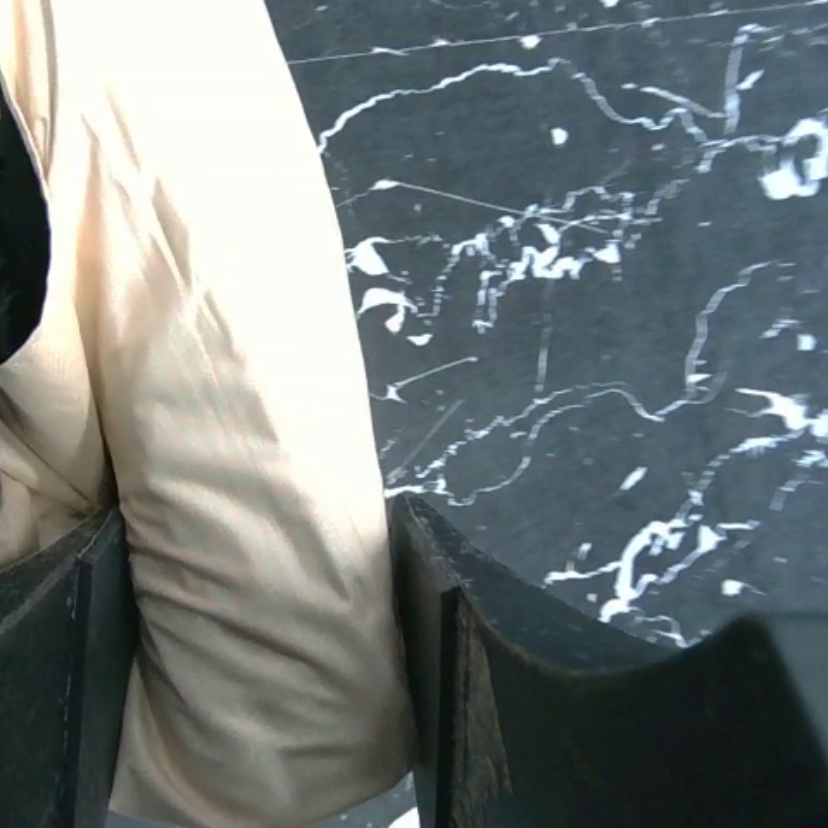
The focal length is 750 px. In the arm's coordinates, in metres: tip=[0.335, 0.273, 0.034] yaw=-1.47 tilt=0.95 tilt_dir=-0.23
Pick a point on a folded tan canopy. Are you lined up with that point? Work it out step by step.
Folded tan canopy: at (232, 397)
Going straight down, the gripper lands at: (269, 510)
Gap right in the image: about -0.017 m
Gap up in the image: about 0.022 m
Image right, in the arm's axes = (cos(yaw), sin(yaw)) = (cos(-1.47), sin(-1.47)) = (0.101, -0.995)
Image up, in the arm's axes = (-sin(yaw), cos(yaw)) = (0.995, 0.101)
Move = gap right * image right + gap up * image up = -0.017 * (0.101, -0.995) + 0.022 * (0.995, 0.101) = (0.020, 0.019) m
New position = tip + move = (0.335, 0.273) + (0.020, 0.019) = (0.355, 0.292) m
Distance to move = sqrt(0.020^2 + 0.019^2) = 0.028 m
Lined up (within 0.02 m)? 0.028 >= 0.02, so no
